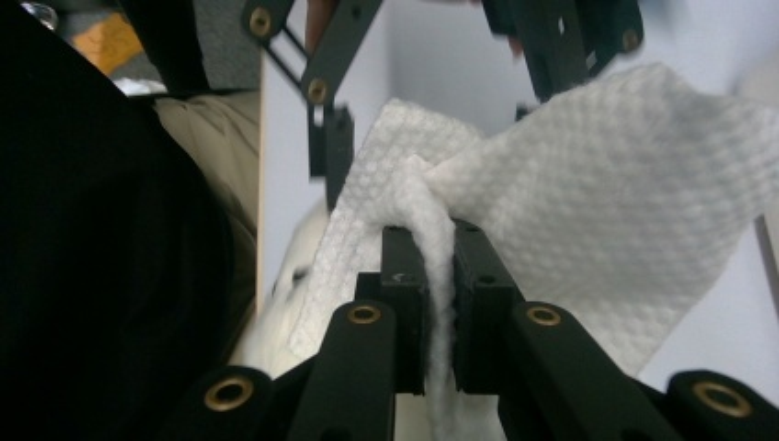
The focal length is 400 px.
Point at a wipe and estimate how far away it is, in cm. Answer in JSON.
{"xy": [614, 192], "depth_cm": 9.1}
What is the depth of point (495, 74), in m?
0.274
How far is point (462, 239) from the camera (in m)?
0.095
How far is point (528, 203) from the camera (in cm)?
10.4
